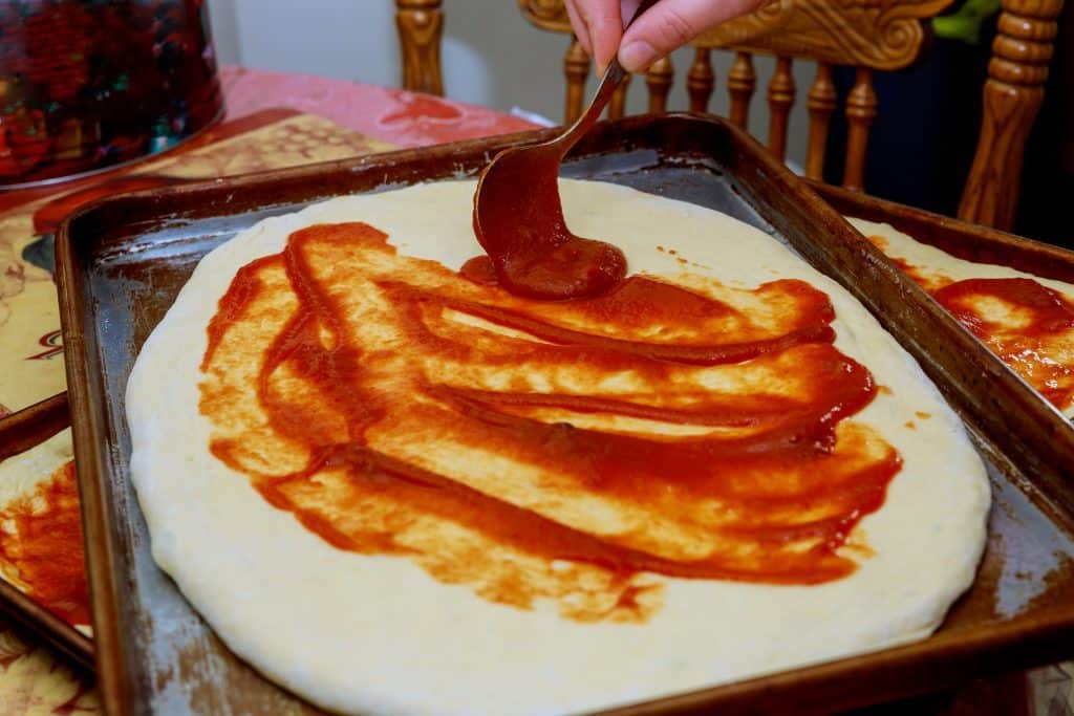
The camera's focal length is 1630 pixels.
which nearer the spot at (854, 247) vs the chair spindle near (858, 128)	spot at (854, 247)
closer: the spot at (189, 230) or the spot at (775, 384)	spot at (775, 384)
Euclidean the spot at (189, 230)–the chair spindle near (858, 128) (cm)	58.3
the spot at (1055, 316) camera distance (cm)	105.5
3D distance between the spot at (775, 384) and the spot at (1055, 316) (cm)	21.3
